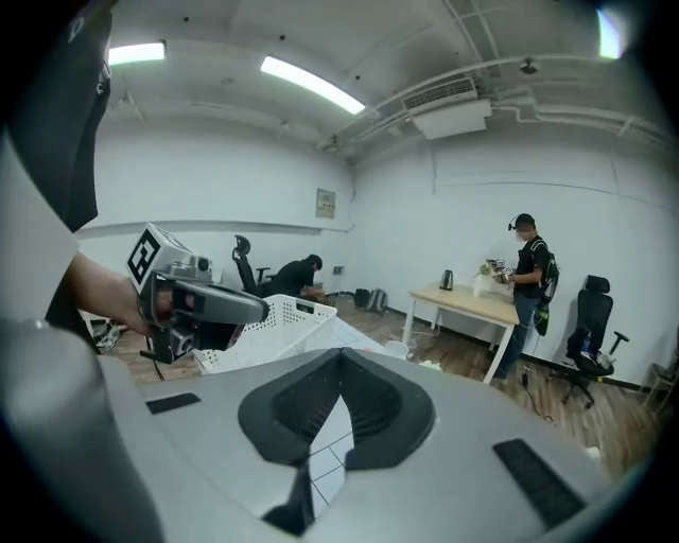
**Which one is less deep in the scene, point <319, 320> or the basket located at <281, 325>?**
Point <319, 320>.

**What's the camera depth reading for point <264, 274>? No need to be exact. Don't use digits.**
Two hundred sixty-three centimetres.

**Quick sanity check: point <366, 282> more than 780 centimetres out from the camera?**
No.

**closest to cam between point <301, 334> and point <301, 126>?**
Point <301, 334>.

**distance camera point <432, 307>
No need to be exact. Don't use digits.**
Two hundred twenty-seven centimetres.

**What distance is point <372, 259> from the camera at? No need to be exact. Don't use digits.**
Three hundred fourteen centimetres.

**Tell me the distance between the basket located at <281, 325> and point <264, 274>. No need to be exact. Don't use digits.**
Two hundred thirty-four centimetres.

